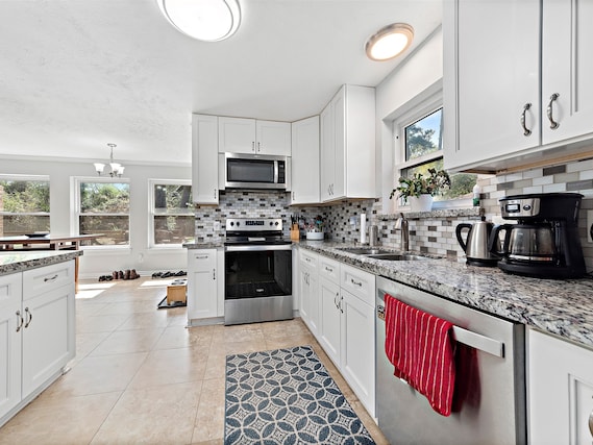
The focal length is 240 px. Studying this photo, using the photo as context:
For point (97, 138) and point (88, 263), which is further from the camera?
point (88, 263)

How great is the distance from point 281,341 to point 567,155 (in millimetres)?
2206

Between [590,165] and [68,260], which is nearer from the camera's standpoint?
[590,165]

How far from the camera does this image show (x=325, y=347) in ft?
6.38

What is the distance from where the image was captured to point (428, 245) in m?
1.77

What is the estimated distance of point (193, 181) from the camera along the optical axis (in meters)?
2.69

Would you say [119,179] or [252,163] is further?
[119,179]

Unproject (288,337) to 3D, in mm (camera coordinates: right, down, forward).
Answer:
(-91, 1112, 2325)

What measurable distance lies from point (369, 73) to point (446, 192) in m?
1.18

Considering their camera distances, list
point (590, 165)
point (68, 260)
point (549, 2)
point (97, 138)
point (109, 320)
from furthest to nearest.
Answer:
point (97, 138) > point (109, 320) > point (68, 260) > point (590, 165) > point (549, 2)

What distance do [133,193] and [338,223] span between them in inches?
169

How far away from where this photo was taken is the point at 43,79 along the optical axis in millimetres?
2022

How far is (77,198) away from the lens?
457 cm

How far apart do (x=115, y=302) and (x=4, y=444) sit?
7.76 feet

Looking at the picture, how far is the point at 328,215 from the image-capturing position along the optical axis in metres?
3.34

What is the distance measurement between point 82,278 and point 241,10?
18.0 ft

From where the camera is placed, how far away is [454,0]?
116cm

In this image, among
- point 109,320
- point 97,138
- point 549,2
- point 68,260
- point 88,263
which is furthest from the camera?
point 88,263

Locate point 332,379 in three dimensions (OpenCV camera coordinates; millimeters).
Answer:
(248, 1103, 1698)

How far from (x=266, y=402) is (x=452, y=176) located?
196cm

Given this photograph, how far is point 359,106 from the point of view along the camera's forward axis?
7.45 feet

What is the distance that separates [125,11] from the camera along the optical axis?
1.38 metres

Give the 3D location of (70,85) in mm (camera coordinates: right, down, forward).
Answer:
(-2133, -1284, 2134)
